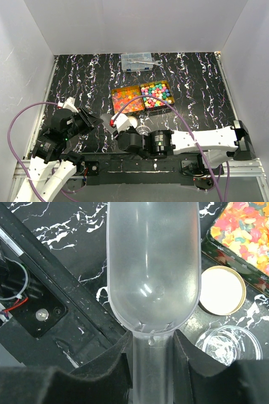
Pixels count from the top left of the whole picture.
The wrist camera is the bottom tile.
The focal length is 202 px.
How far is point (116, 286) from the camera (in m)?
0.122
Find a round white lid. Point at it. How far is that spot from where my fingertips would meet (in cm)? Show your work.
Where the fingertips would meet: at (154, 333), depth: about 14.9 cm
Round white lid: at (221, 290), depth: about 34.9 cm
Forward = object depth - fingertip depth = 34.9 - 14.9 = 20.0 cm
Right of the fingertips: about 11.5 cm
Down from the fingertips: about -4.9 cm
Straight-line distance = sqrt(forward^2 + right^2 + down^2) = sqrt(20.0^2 + 11.5^2 + (-4.9)^2) = 23.6 cm
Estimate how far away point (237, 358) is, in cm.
33.9
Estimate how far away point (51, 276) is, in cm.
34.2
